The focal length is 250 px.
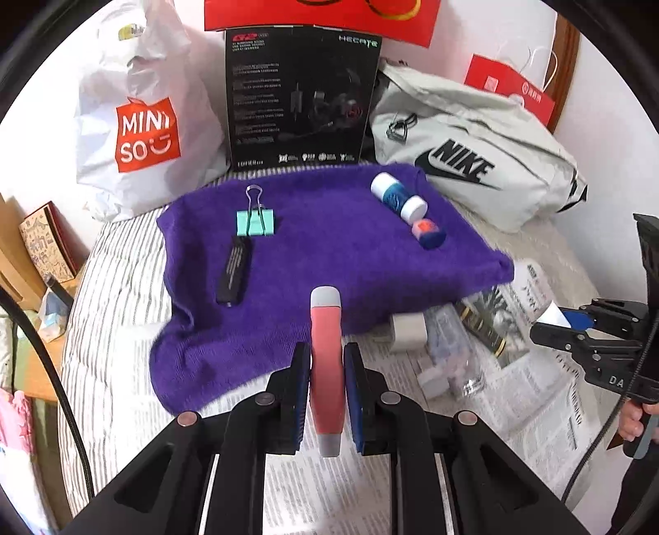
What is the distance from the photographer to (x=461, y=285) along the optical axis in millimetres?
223

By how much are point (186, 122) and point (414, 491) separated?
1.112ft

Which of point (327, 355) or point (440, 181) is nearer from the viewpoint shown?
point (327, 355)

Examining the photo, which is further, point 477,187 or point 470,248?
point 477,187

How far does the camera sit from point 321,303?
0.131 metres

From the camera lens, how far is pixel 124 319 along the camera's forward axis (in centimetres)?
19.8

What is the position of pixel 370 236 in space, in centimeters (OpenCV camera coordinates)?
(5.1, -5.7, 28.5)

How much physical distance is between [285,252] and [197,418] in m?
0.209

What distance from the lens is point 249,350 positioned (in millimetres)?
167

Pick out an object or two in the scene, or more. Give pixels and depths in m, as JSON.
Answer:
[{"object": "green binder clip", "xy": [255, 220], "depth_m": 0.264}, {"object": "grey Nike bag", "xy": [474, 157], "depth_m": 0.292}, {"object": "black Hecate box", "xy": [301, 99], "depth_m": 0.282}, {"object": "white Miniso bag", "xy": [140, 124], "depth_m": 0.178}, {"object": "purple towel", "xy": [330, 247], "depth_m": 0.269}, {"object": "black stick", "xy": [236, 272], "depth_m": 0.227}]

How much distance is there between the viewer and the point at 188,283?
20.4 centimetres

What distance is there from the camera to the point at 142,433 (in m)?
0.140

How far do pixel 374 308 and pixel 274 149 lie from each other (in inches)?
11.57

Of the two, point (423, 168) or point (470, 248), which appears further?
point (423, 168)

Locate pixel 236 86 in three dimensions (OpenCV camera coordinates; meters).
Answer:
(-0.118, -0.264, 0.241)

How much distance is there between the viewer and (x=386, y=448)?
2.54 inches

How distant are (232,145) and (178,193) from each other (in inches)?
4.20

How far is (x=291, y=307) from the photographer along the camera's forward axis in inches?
8.77
